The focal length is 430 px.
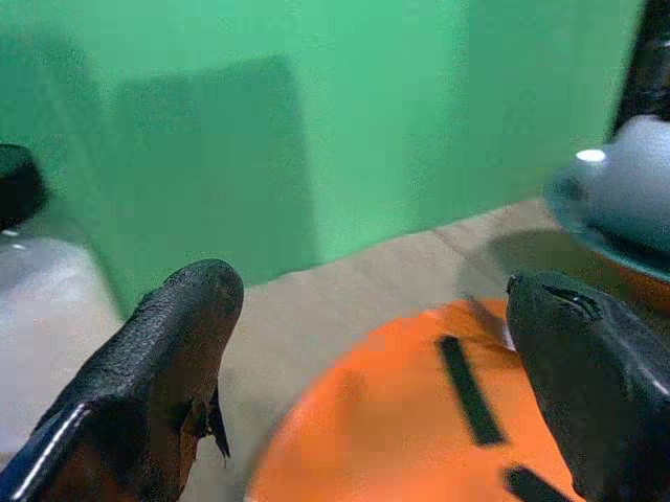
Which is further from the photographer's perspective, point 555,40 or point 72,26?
point 555,40

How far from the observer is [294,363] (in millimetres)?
299

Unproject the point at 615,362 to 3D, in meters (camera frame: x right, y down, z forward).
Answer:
(0.042, 0.017, 0.065)

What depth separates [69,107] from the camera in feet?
0.879

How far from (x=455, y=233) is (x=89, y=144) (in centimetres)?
32.1

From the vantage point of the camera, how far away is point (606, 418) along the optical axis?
6.7 cm

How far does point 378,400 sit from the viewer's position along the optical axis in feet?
0.843

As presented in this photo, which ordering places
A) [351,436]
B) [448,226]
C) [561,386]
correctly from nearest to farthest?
[561,386] < [351,436] < [448,226]

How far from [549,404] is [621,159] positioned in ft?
0.811

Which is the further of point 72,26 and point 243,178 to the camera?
point 243,178

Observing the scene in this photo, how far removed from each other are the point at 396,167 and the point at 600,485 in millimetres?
337

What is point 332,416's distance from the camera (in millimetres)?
246

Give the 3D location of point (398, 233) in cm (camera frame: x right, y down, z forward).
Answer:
(5.8, -1.9, 42.5)

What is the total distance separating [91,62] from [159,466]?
0.276m

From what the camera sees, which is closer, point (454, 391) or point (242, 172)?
point (454, 391)

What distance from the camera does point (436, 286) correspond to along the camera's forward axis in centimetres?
36.0

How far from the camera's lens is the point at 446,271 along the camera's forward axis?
377 millimetres

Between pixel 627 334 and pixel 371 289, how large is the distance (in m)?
0.298

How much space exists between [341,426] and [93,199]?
0.227 metres

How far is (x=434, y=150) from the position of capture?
395mm

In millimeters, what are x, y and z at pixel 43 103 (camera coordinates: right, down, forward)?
(-182, -93, 262)

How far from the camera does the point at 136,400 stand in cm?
6.0

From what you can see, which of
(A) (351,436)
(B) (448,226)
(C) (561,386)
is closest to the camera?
(C) (561,386)
